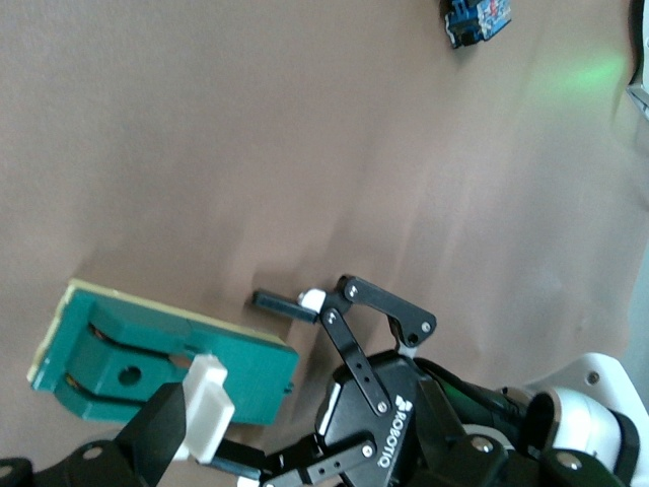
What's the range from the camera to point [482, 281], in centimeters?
36.0
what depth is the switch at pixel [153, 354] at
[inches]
6.5
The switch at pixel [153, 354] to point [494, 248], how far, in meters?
0.305
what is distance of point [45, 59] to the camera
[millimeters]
165
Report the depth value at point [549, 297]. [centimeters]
43.2
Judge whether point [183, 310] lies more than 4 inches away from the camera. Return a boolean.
True
